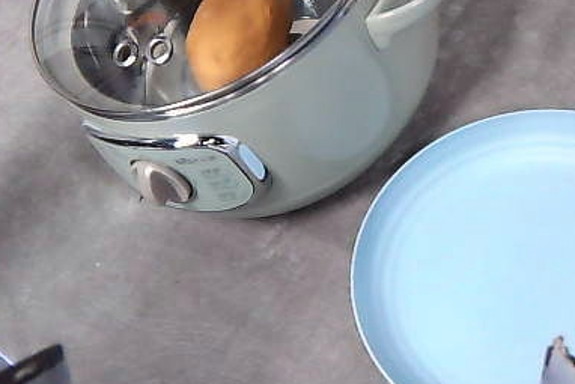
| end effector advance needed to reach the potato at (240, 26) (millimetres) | 328 |
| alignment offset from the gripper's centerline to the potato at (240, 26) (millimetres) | left: 42, then up: 39 |
